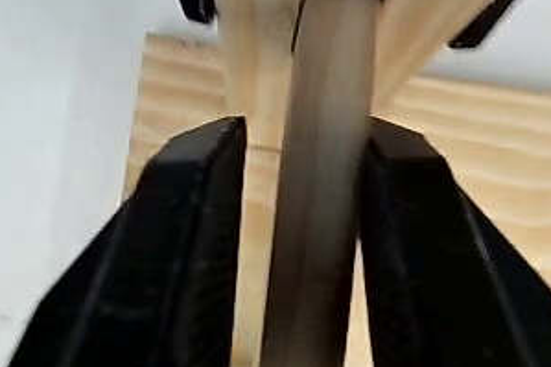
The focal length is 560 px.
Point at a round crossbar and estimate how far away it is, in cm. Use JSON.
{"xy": [304, 283], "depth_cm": 8.4}
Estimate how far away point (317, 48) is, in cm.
9.1
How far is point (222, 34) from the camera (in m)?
0.117
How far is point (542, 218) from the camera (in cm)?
18.7
